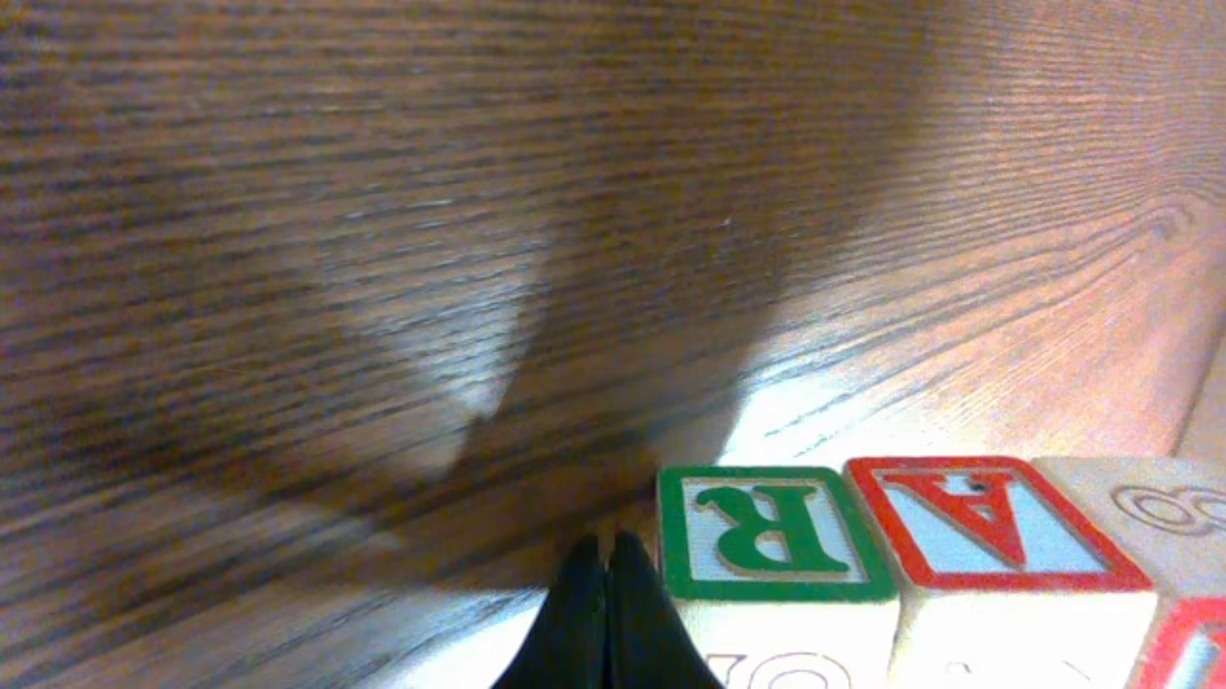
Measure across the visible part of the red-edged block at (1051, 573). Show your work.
Real size: about 3.2 cm
Edges: (895, 573), (1142, 573)
Apparent size = 1142 - 895 = 247 px
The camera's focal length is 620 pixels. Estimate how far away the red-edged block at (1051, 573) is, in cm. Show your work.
Depth = focal length * real size / apparent size = 620 * 3.2 / 247 = 8.0 cm
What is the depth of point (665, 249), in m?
0.091
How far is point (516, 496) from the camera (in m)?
0.087
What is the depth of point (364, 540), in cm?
7.4
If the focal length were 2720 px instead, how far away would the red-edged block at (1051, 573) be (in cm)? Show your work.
Depth = focal length * real size / apparent size = 2720 * 3.2 / 247 = 35.2 cm
